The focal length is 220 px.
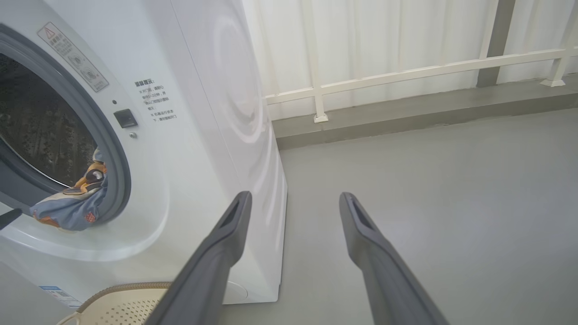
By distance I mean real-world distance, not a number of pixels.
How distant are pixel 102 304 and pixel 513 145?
1.35 m

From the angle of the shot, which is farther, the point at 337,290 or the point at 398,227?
the point at 398,227

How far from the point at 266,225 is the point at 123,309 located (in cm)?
36.9

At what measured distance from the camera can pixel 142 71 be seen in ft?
0.77

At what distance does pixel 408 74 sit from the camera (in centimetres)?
103.7

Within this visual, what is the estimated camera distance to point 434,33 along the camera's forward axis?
38.17 inches

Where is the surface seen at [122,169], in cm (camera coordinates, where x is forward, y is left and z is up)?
(33.3, 24.7, 1.9)

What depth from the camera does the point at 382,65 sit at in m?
1.05

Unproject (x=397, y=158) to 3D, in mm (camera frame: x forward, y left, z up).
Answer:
(905, -451, 96)

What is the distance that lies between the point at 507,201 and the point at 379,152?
45.9 cm

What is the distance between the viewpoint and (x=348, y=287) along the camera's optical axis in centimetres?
53.5

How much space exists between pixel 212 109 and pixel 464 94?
1325 mm

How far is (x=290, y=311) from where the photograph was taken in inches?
20.48

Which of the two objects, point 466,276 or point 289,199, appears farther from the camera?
point 289,199

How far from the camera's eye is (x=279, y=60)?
3.413ft

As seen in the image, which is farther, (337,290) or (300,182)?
(300,182)

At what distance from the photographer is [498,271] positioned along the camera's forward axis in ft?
1.59
